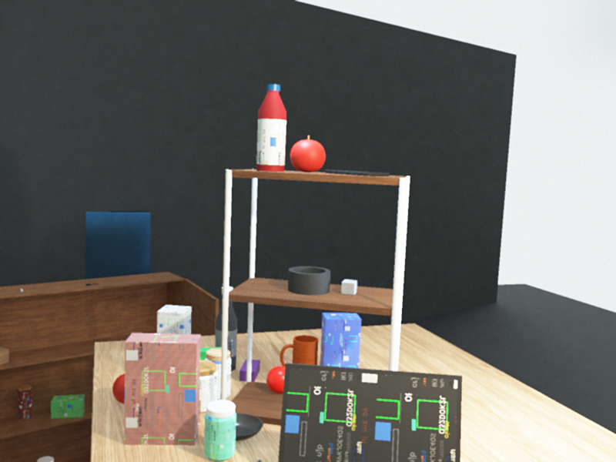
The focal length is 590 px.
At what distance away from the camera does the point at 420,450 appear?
108.2 cm

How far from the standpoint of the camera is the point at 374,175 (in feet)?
4.166

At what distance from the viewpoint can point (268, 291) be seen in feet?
4.453

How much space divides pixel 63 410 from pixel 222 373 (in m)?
1.455

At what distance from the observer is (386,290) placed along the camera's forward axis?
4.652 feet

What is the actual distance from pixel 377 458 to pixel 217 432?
310 millimetres

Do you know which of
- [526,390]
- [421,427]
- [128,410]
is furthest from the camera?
[526,390]

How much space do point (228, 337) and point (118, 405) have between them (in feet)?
1.138

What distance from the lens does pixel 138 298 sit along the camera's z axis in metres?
2.730

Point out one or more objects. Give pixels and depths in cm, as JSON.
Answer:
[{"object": "jar", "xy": [219, 430], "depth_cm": 114.5}, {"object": "bottle", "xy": [271, 132], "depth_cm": 129.3}, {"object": "block", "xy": [349, 287], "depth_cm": 135.3}]

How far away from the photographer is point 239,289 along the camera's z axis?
1369mm

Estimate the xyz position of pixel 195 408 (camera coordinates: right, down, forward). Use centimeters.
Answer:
(-23.0, 36.4, 121.3)

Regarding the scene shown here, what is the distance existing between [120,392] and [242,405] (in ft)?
0.935

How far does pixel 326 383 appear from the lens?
43.94 inches

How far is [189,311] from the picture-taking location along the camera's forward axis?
158.0 centimetres

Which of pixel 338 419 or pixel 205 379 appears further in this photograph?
pixel 205 379

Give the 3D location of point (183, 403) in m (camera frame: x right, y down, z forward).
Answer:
(-0.253, 0.351, 1.205)

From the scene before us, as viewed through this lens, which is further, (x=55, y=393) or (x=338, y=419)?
(x=55, y=393)
